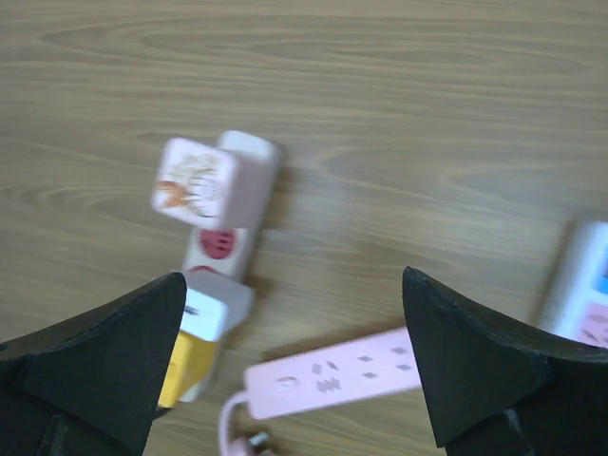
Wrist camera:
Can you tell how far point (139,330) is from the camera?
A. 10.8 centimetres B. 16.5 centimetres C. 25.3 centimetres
A
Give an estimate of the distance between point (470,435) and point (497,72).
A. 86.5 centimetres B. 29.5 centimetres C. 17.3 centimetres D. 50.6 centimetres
B
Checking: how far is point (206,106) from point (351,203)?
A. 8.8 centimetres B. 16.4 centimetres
B
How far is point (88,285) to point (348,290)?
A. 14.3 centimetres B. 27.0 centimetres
B
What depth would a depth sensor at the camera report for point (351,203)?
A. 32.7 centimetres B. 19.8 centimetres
A
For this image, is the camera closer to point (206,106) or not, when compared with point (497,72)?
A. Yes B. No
B
